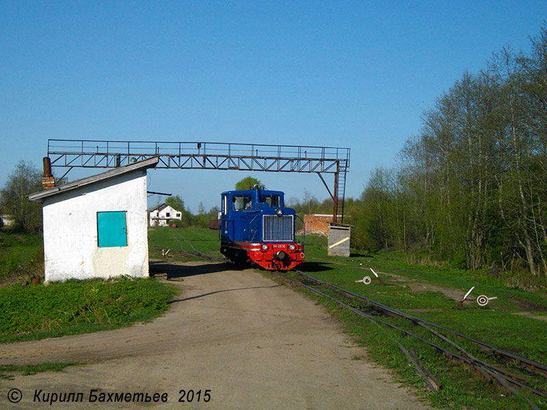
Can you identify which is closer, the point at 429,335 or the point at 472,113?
the point at 429,335

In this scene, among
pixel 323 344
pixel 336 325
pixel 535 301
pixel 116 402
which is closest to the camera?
pixel 116 402

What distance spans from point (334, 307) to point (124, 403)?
307 inches

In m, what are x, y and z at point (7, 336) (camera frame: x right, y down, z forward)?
(-5.91, 2.93, 10.72)

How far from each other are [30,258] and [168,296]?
1323cm

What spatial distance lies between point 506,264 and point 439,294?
1389 cm

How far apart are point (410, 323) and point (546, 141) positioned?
46.7 feet

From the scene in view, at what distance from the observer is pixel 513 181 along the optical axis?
74.2 feet

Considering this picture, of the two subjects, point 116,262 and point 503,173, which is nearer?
point 116,262

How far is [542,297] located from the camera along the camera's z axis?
17281 millimetres

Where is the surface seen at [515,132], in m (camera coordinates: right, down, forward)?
(11.91, -3.58, 23.69)

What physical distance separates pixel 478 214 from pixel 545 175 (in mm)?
7601

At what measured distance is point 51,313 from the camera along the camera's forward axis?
12.5 meters

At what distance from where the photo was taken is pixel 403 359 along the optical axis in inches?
305

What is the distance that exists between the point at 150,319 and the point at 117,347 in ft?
8.75

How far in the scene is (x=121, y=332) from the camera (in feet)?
34.1

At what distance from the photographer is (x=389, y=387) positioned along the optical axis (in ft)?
21.8

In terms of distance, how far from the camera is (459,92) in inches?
1187

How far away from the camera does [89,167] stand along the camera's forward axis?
31.4m

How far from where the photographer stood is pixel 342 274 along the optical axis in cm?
2112

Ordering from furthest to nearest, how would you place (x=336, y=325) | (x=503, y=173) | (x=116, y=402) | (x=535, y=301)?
(x=503, y=173) → (x=535, y=301) → (x=336, y=325) → (x=116, y=402)

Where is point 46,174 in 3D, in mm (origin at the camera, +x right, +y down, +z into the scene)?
(-9862, -1320, 20906)

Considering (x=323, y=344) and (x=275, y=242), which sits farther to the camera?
(x=275, y=242)
